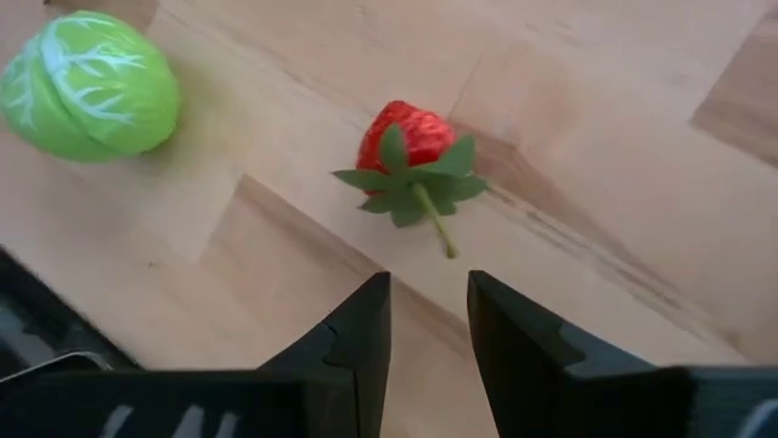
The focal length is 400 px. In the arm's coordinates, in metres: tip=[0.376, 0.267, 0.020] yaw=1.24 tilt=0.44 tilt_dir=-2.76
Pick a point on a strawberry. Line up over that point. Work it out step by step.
Strawberry: at (411, 144)
Spot straight below the gripper: (447, 274)
Offset right in the image ≈ -0.007 m
Offset up in the image ≈ 0.039 m
Image right, in the arm's axes = (cos(yaw), sin(yaw)) = (cos(1.24), sin(1.24)) = (0.325, 0.946)
Image up, in the arm's axes = (-sin(yaw), cos(yaw)) = (-0.946, 0.325)
Move = offset right * image right + offset up * image up = -0.007 * (0.325, 0.946) + 0.039 * (-0.946, 0.325) = (-0.039, 0.006) m
Target = tip + move = (0.376, 0.267) + (-0.039, 0.006) = (0.337, 0.273) m
Distance to move = sqrt((-0.039)^2 + 0.006^2) = 0.039 m
Already lined up (within 0.02 m)? 0.039 >= 0.02, so no
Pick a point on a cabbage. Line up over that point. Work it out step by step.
Cabbage: at (84, 84)
Spot straight below the gripper: (447, 274)
Offset right in the image ≈ -0.105 m
Offset up in the image ≈ 0.058 m
Image right, in the arm's axes = (cos(yaw), sin(yaw)) = (cos(1.24), sin(1.24)) = (0.325, 0.946)
Image up, in the arm's axes = (-sin(yaw), cos(yaw)) = (-0.946, 0.325)
Move = offset right * image right + offset up * image up = -0.105 * (0.325, 0.946) + 0.058 * (-0.946, 0.325) = (-0.089, -0.080) m
Target = tip + move = (0.376, 0.267) + (-0.089, -0.080) = (0.287, 0.187) m
Distance to move = sqrt((-0.089)^2 + (-0.080)^2) = 0.120 m
Already lined up (within 0.02 m)? 0.120 >= 0.02, so no
